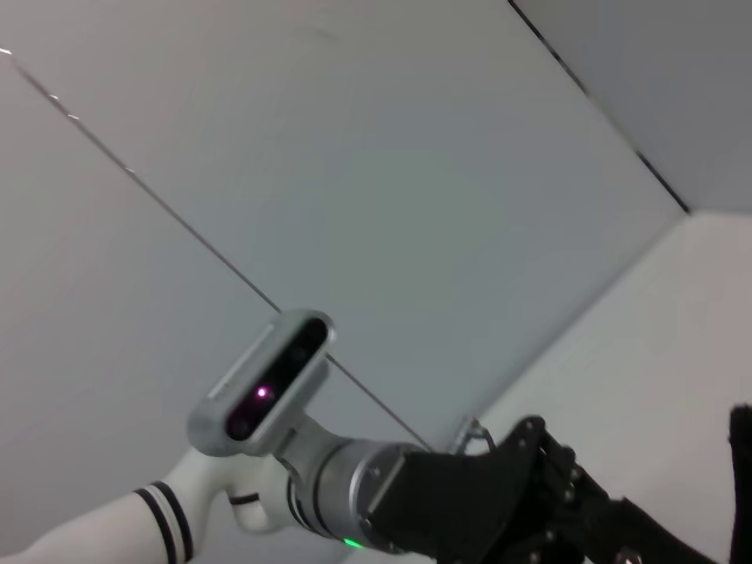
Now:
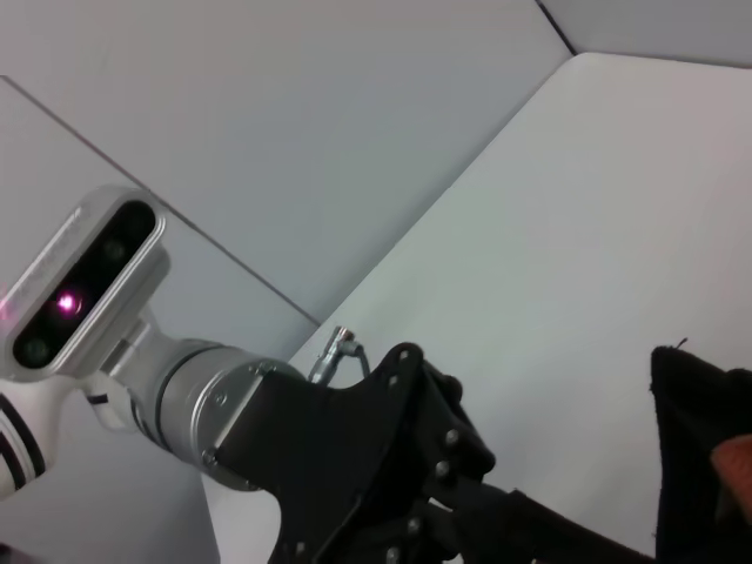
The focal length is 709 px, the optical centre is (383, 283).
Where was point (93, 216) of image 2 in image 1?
[284, 328]
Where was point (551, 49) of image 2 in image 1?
[665, 209]
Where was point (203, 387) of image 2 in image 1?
[358, 463]
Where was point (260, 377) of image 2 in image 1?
[402, 458]
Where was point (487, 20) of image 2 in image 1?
[602, 187]
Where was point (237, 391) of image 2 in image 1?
[385, 468]
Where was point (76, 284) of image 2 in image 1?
[270, 378]
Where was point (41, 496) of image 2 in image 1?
out of view
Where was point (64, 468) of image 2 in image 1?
out of view
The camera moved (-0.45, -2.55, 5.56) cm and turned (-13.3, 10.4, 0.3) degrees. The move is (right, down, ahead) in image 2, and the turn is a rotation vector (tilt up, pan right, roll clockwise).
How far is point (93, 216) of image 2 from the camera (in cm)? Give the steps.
Same point in image 1: (284, 328)
Lens distortion: small
With the camera's turn undone = (284, 328) rotated by (13.3, -10.4, -0.3) degrees = (145, 161)
Shift in y = 161 − 216 = -55 px
Pixels from centre = 161 − 283 = -122 px
Depth = (focal length × move down − pixels from centre × move ahead) ÷ shift = (709 × (-2.55) − (-122) × 5.56) ÷ (-55) = (-1807.95 − (-678.32)) ÷ (-55) = -1129.63 ÷ (-55) = 20.5 cm
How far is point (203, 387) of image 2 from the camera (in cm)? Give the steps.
Same point in image 1: (358, 463)
Lens distortion: small
With the camera's turn undone = (358, 463) rotated by (13.3, -10.4, -0.3) degrees = (230, 297)
Shift in y = 297 − 387 = -90 px
Pixels from centre = 297 − 283 = 14 px
Depth = (focal length × move down − pixels from centre × move ahead) ÷ shift = (709 × (-2.55) − 14 × 5.56) ÷ (-90) = (-1807.95 − 77.84) ÷ (-90) = -1885.79 ÷ (-90) = 21.0 cm
